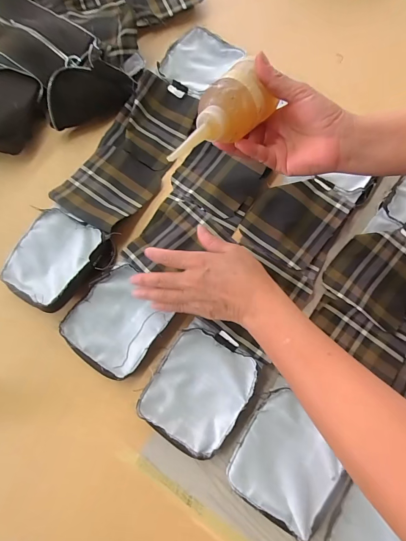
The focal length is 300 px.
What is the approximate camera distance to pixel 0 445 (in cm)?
38.8

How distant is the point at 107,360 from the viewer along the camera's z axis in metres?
0.398

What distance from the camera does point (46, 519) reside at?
1.203 feet

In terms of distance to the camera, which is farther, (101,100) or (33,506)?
(101,100)

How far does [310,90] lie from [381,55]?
616 millimetres

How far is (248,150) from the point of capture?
317 millimetres

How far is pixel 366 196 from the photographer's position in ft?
1.461

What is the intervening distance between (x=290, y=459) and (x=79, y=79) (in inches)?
23.11

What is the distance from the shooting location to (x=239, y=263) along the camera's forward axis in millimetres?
332

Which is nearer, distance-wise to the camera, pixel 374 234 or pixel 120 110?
pixel 374 234

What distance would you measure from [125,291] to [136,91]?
311 millimetres

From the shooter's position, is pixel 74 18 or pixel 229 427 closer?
pixel 229 427

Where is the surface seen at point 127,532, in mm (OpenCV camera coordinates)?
(-88, 307, 367)

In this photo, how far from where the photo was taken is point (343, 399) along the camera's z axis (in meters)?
0.224

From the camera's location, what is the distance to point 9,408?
1.309 ft

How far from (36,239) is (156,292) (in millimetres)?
199

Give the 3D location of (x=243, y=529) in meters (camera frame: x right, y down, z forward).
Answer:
(0.047, 0.298, 0.356)

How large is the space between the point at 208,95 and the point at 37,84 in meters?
0.324

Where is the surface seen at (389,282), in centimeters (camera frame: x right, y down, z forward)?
(25.7, 1.7, 41.1)

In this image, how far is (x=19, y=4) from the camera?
1.679ft

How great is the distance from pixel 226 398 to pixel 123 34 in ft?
1.793

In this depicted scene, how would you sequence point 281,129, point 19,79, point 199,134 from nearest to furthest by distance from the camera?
point 199,134
point 281,129
point 19,79

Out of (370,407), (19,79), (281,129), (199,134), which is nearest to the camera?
(370,407)
